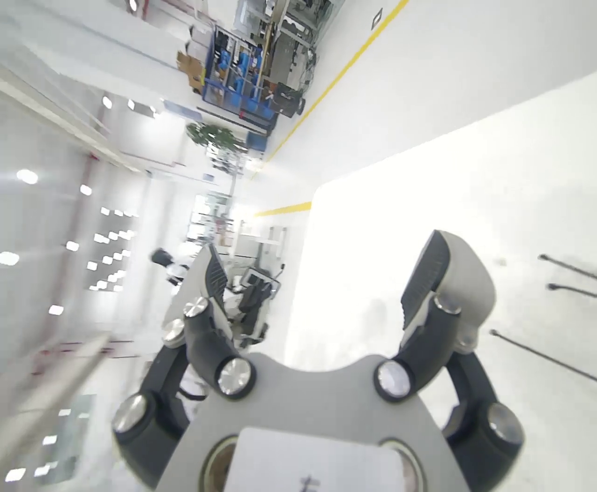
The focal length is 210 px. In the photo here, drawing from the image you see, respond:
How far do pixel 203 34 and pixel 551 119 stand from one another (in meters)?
5.931

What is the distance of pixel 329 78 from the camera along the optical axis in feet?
8.391

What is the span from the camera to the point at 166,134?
6.476 metres

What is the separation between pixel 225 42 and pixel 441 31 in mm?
4818

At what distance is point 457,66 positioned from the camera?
1.068 m

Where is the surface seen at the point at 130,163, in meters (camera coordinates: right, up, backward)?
(-5.602, 2.014, -6.264)

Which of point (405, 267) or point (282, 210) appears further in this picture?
point (282, 210)

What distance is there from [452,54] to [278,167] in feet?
10.388

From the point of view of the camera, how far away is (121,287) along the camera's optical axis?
638.7cm

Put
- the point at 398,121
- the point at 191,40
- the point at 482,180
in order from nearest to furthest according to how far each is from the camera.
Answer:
the point at 482,180 < the point at 398,121 < the point at 191,40

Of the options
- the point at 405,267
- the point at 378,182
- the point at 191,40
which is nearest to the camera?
the point at 405,267

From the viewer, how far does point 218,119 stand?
490.7 centimetres

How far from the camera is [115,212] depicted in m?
6.254

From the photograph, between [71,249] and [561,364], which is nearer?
[561,364]

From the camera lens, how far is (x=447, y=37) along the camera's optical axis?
115.8 centimetres

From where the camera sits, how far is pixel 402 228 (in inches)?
13.67

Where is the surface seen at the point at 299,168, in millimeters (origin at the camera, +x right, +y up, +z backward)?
(-232, 850, -2888)

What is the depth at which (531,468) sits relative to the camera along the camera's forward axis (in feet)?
0.565

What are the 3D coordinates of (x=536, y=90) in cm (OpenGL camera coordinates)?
(81.7, 52.1, -77.1)

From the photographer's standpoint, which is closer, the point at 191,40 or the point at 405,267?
the point at 405,267

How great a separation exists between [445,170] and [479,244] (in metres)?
0.119

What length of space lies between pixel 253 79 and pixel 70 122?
4820 millimetres

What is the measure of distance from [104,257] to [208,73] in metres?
6.077
